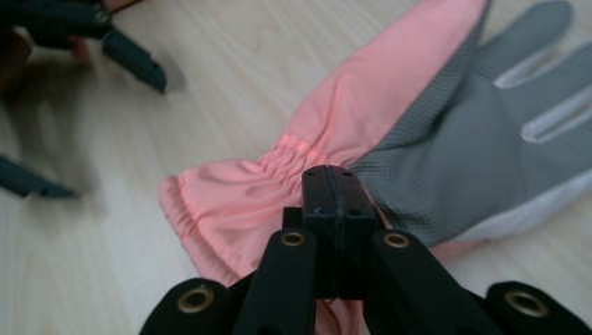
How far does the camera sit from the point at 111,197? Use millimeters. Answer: 170
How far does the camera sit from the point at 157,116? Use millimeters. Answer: 192
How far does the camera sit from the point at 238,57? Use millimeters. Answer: 205
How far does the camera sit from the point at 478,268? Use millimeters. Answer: 127
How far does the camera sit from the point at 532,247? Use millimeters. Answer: 132
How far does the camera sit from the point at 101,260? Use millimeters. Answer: 154
